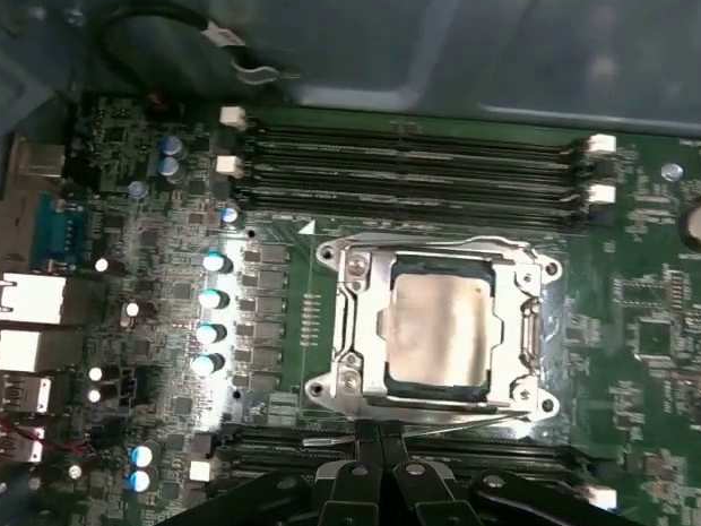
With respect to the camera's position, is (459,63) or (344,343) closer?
(459,63)

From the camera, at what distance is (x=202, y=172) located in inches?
7.47

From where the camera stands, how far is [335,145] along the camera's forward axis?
190 millimetres

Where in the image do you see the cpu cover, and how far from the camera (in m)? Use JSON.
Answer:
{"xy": [358, 319], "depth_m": 0.179}

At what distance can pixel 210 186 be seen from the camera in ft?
0.621

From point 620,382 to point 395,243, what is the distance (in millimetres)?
109

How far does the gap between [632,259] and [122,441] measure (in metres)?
0.223

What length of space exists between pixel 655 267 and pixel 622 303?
0.071 ft

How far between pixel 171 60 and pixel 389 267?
4.48 inches

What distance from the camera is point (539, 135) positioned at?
0.628 feet

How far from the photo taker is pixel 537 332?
0.180 meters

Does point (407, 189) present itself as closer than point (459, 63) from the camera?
No

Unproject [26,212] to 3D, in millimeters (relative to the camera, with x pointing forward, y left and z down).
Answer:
(168, 123, -19)

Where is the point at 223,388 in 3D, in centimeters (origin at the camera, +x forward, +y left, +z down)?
(18.0, 5.1, 5.1)

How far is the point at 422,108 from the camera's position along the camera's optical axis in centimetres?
19.1

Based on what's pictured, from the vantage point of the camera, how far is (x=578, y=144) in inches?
7.18

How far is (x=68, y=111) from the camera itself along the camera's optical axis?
190 millimetres
